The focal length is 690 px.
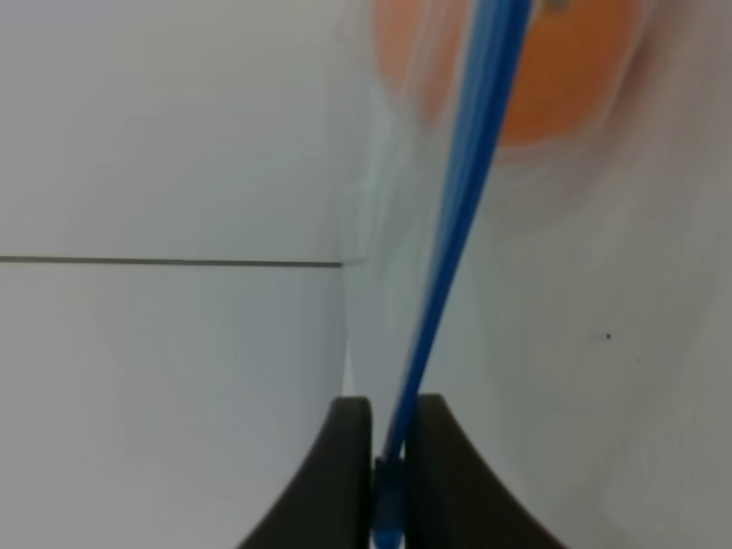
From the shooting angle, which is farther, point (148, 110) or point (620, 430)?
point (148, 110)

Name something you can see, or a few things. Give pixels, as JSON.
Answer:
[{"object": "blue zipper strip", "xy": [446, 253]}, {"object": "orange fruit", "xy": [550, 68]}]

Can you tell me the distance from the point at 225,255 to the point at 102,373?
0.119 meters

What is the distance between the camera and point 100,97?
1.427 feet

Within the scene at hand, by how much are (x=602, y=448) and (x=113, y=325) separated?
0.370 metres

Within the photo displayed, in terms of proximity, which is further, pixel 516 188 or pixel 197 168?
pixel 197 168

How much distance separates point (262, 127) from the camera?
45.2 cm

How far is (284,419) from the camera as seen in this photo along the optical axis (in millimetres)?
508

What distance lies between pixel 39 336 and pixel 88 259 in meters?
0.062

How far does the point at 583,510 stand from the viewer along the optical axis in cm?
20.3

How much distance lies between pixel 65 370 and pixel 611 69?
1.354 ft

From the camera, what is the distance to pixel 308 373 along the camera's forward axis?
504 millimetres

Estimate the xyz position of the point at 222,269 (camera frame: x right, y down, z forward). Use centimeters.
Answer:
(-10.4, -0.7, 48.0)

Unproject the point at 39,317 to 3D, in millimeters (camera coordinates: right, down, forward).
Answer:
(-223, 26, 468)

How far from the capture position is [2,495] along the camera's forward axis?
0.494 metres

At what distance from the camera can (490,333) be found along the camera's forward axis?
0.814ft

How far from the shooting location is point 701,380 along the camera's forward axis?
6.72 inches

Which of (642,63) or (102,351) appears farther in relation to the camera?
(102,351)
